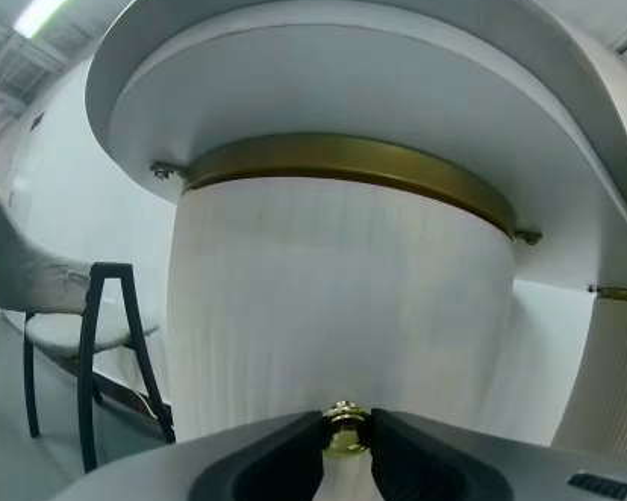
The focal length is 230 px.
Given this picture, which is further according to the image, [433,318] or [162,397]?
[162,397]

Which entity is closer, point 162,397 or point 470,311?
point 470,311

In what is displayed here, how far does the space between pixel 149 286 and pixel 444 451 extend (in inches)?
39.51

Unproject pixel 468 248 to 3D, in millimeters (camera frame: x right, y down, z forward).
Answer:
(85, -4, 110)

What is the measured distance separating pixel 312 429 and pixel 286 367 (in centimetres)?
3.4

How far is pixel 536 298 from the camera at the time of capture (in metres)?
0.458

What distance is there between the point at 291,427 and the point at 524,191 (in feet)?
0.652

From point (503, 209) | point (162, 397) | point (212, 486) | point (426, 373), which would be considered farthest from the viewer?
point (162, 397)

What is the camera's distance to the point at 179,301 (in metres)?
0.139

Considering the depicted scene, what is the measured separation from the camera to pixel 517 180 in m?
0.120

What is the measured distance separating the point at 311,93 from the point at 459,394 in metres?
0.174

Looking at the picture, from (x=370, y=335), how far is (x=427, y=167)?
9.8 cm

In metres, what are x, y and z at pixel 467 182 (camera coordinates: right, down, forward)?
(0.086, -0.043, 0.115)

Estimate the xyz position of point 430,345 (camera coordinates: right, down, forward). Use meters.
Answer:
(0.060, 0.048, 0.101)

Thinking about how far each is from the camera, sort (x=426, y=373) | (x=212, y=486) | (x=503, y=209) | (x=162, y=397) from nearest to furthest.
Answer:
(x=212, y=486), (x=426, y=373), (x=503, y=209), (x=162, y=397)

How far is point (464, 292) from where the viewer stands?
10.6 centimetres

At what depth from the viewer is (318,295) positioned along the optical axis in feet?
0.345

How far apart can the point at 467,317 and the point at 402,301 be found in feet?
0.138

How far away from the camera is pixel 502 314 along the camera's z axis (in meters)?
0.111

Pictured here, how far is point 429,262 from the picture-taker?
0.109m

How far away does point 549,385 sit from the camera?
0.404 m

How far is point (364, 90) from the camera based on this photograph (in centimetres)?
8.9

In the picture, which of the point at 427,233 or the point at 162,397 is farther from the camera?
the point at 162,397
